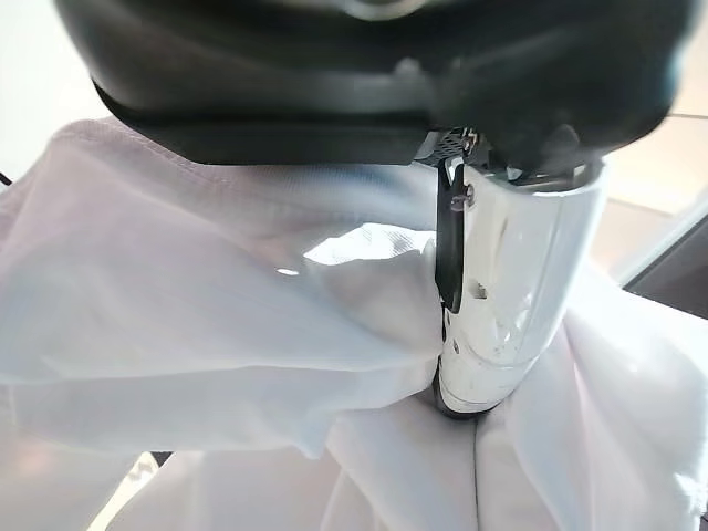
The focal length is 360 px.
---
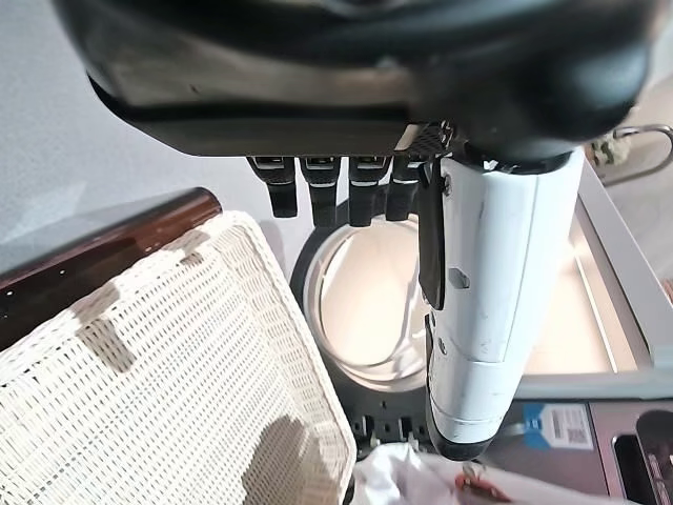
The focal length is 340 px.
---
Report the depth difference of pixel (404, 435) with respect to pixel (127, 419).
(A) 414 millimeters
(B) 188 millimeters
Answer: B
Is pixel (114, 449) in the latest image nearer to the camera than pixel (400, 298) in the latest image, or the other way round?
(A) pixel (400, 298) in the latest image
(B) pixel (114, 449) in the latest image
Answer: B
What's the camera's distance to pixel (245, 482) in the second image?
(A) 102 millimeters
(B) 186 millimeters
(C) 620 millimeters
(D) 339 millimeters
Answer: D
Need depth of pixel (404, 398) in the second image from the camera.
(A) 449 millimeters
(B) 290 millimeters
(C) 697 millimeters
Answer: A
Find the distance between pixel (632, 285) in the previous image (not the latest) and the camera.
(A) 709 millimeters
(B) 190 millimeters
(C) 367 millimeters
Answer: C
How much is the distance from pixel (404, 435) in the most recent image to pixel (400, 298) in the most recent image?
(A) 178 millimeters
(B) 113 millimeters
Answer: A
